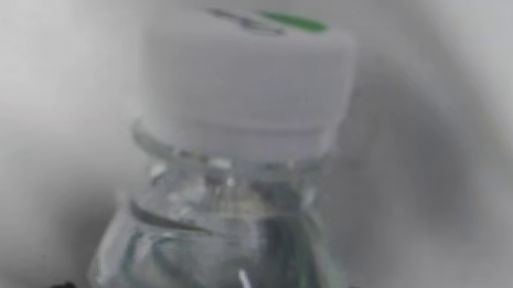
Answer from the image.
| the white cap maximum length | 45 millimeters. |
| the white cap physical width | 31 millimeters. |
